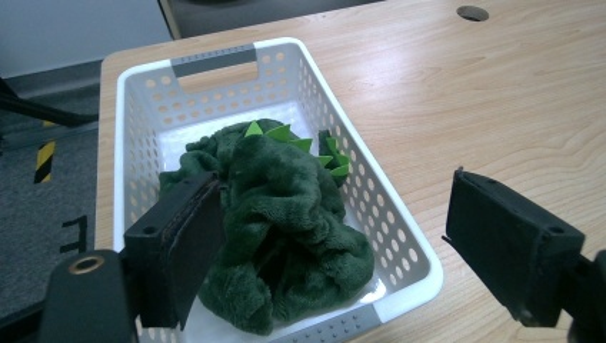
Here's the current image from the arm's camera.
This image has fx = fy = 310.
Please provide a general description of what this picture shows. The picture shows a white perforated plastic basket holding a dark green plush item with bright green spikes, placed on a light wood-grain table, with black gripper parts visible at the edges.
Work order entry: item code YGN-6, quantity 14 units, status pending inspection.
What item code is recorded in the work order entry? The item code recorded in the work order entry is YGN-6.
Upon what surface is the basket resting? The basket is resting on a table with a light wood-grain surface.
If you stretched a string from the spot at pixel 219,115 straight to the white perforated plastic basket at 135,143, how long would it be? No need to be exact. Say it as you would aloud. four inches
